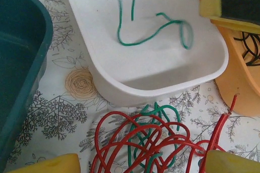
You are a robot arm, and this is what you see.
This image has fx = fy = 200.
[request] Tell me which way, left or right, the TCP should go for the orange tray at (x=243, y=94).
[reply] right
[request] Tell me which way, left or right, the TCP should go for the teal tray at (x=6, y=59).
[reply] left
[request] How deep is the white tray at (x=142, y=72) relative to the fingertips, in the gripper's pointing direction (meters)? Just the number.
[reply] 0.172
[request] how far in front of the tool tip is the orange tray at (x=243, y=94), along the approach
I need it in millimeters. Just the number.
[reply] 143
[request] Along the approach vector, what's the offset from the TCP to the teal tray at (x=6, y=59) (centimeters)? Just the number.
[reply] 13.1
